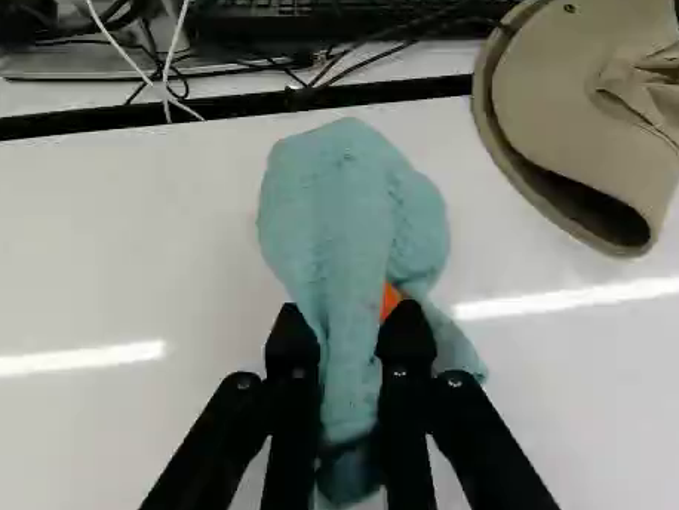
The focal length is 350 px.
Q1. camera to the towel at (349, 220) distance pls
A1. 129 millimeters.

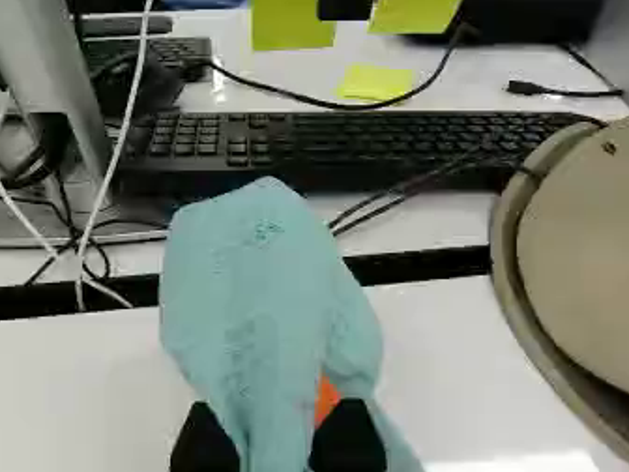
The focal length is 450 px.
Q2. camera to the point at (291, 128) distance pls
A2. 417 millimeters.

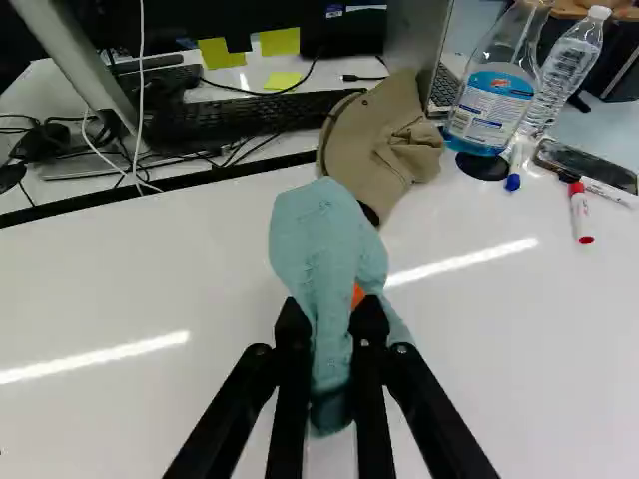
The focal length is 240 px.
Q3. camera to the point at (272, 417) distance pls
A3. 213 millimeters.

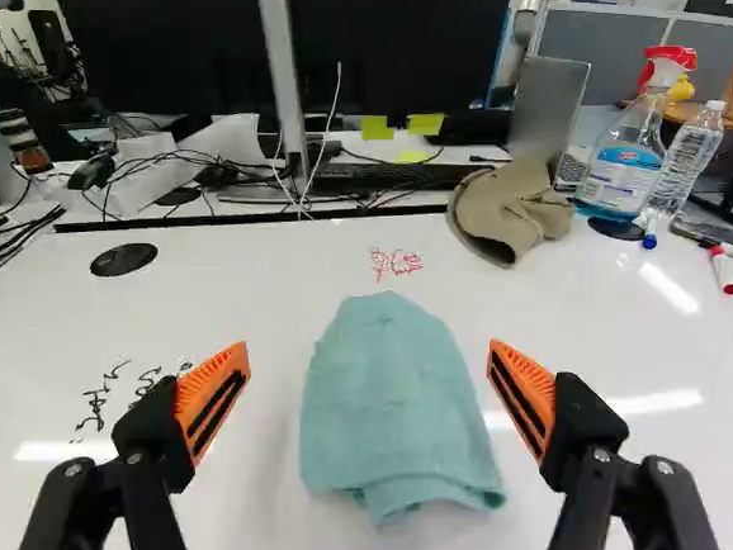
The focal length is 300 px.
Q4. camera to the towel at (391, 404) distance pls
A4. 214 millimeters.

